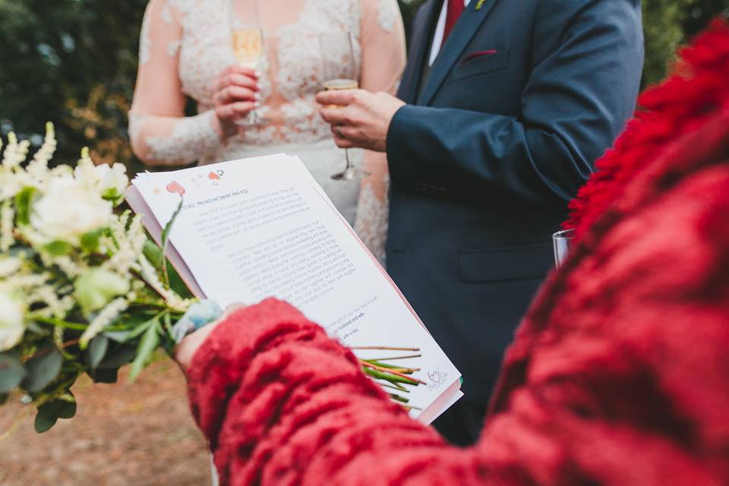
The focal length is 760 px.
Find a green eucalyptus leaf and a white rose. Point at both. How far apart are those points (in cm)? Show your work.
Green eucalyptus leaf: pixel (167, 242), depth ~ 66.5 cm
White rose: pixel (69, 210), depth ~ 56.8 cm
Difference in the image plane ~ 5.4 cm
Depth difference = 66.5 - 56.8 = 9.7 cm
Total distance = sqrt(difference in the image plane**2 + depth difference**2) = sqrt(5.4**2 + 9.7**2) = 11.1 cm
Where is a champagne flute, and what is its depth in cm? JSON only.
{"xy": [339, 77], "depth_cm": 122.8}
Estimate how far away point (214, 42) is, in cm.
123.2
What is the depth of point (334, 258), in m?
0.750
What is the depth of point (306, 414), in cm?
54.1
